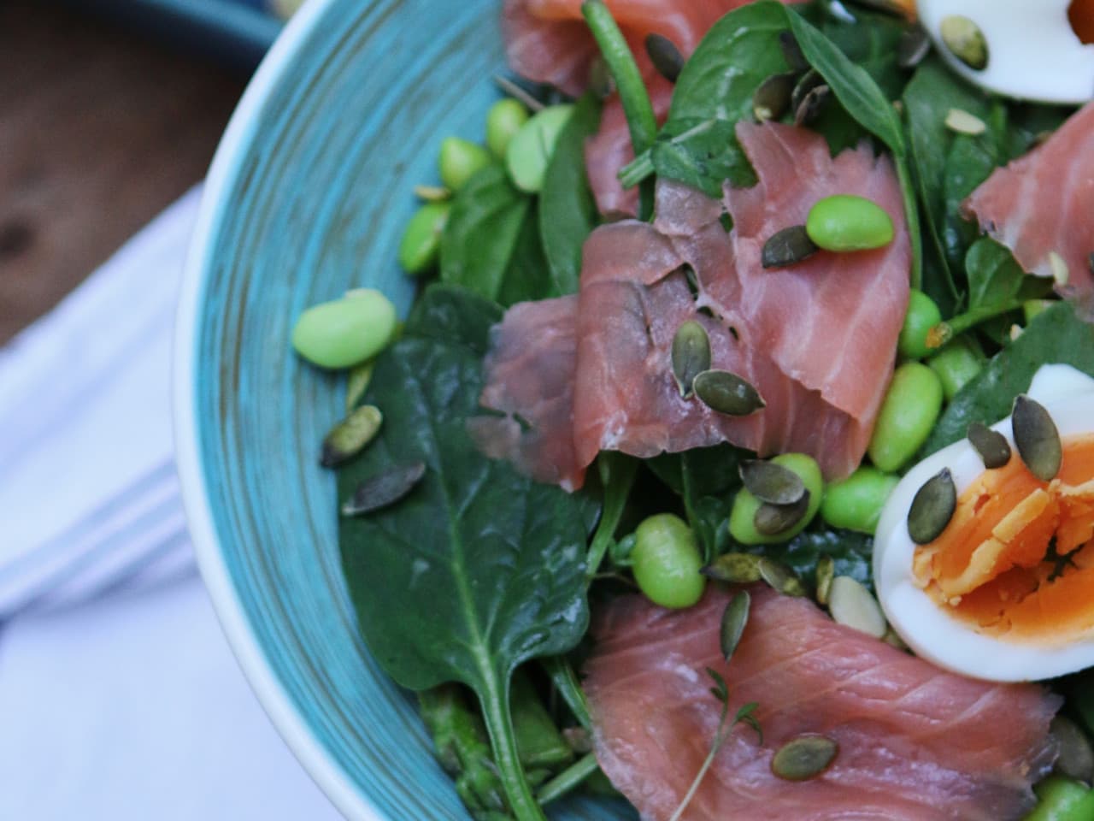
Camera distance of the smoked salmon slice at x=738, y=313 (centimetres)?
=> about 25.9 cm
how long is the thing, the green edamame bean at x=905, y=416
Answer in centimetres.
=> about 1.8 cm
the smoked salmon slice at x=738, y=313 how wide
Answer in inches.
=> about 1.8 in
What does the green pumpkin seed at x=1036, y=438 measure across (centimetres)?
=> about 0.7 cm
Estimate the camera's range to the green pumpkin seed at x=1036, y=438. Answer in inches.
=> about 9.9 in
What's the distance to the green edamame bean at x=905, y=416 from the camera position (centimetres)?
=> about 26.1 cm
